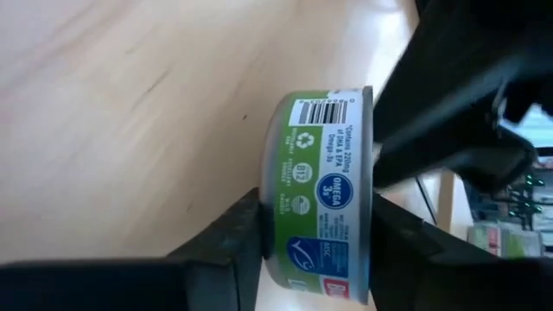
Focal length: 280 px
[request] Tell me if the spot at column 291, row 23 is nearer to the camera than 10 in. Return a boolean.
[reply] True
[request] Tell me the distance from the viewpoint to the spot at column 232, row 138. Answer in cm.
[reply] Roughly 11.8 cm from the viewpoint.
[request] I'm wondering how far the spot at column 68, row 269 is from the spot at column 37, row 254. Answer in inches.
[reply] Roughly 1.9 in.
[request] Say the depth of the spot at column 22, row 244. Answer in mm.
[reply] 68 mm.
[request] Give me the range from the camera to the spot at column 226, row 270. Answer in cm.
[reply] It's roughly 5.9 cm from the lens.
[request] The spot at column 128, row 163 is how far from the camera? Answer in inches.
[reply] It's about 3.4 in away.
